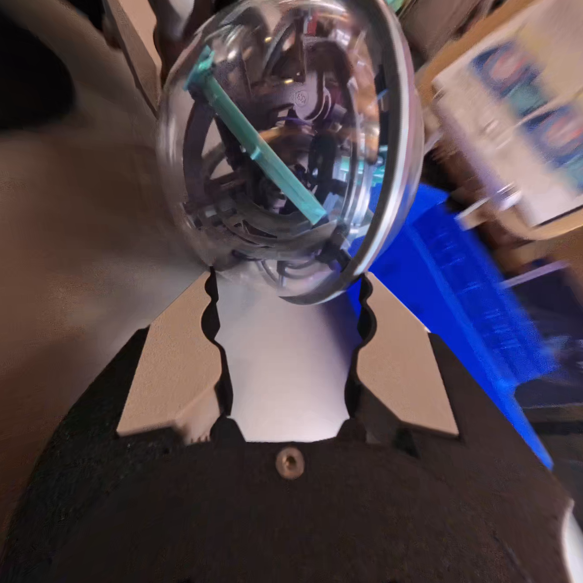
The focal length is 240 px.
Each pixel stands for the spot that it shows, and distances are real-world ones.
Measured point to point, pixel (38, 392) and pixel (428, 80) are 59.9 cm apart.
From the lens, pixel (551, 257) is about 126.9 cm away.
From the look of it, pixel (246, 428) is 16.8 cm from the camera.
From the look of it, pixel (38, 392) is 12.0 cm from the camera.
